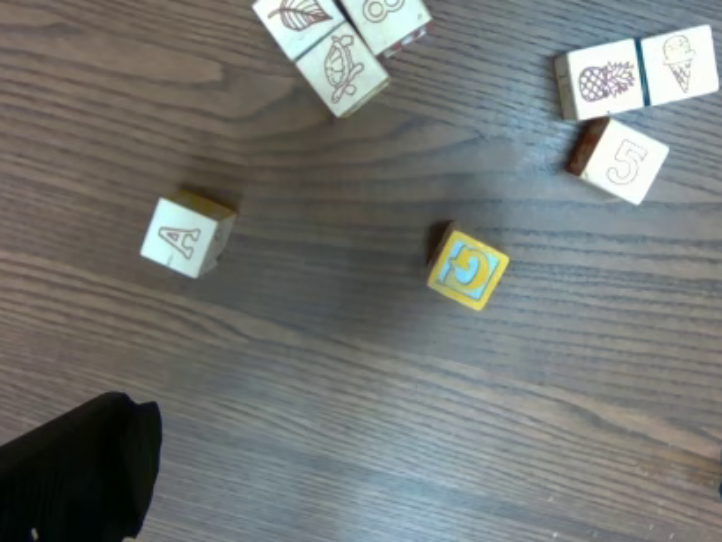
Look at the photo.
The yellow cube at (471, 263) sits one hundred seventy-three millimetres from the gripper's fingertips.
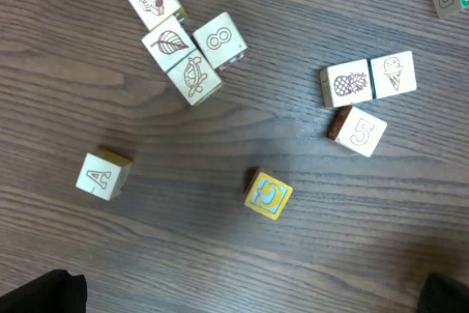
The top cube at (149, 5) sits two hundred twenty-three millimetres from the gripper's fingertips.
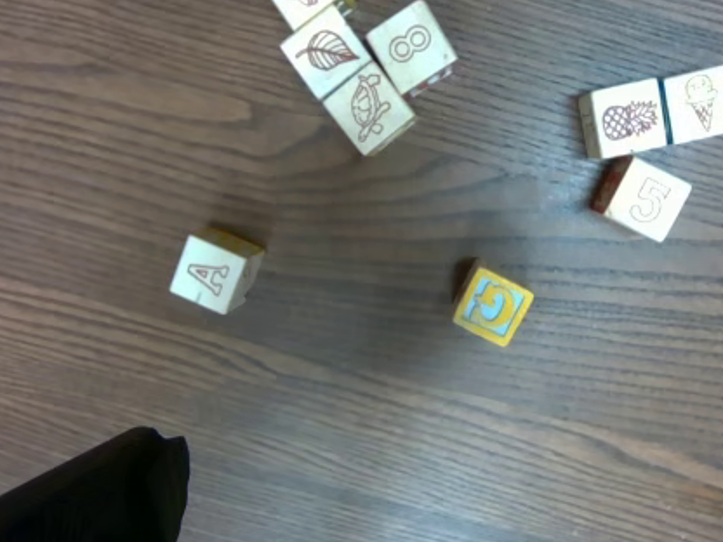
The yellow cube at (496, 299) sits one hundred seventy-three millimetres from the gripper's fingertips.
